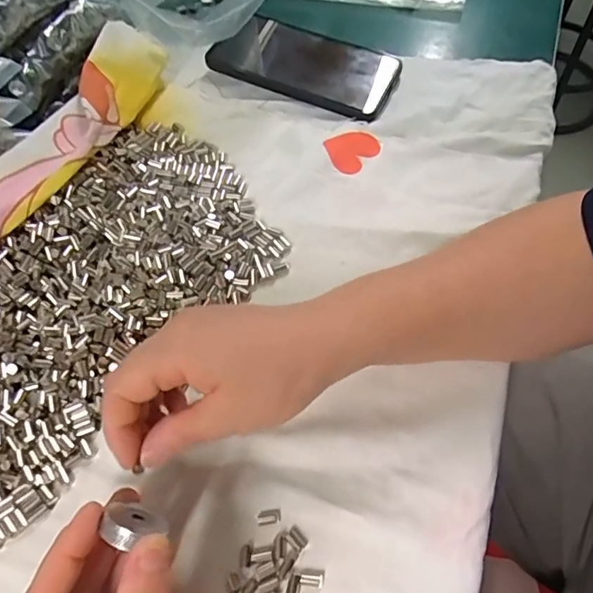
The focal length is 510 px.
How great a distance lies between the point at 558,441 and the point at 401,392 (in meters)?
0.223

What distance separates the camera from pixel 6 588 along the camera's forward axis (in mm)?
265

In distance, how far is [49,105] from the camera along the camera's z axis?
42.4 cm

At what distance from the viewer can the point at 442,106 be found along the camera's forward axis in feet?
1.398

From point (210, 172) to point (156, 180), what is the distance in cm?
4.3

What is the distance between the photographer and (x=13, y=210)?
0.342 meters

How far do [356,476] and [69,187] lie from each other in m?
0.276

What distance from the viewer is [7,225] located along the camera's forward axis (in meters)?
0.339

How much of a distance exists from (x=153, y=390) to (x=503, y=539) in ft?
1.295

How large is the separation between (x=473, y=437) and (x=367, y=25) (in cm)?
40.5

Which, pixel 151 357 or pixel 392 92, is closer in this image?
pixel 151 357

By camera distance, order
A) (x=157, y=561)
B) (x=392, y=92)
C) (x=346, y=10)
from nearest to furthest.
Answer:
(x=157, y=561) < (x=392, y=92) < (x=346, y=10)

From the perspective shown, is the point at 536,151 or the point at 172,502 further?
the point at 536,151

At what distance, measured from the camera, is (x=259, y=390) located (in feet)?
0.752

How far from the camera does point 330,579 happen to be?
257mm

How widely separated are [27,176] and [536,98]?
40.7cm

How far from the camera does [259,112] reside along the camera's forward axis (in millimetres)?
436

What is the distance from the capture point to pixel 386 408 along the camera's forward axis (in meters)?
0.301

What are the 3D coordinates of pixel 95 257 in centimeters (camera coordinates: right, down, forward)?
(-13.7, -2.6, 35.0)

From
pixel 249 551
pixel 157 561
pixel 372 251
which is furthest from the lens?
pixel 372 251

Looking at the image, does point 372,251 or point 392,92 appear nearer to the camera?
point 372,251

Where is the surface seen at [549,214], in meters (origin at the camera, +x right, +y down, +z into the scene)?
(0.145, -0.047, 0.287)

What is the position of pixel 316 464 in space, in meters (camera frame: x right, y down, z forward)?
(0.011, 0.095, 0.285)
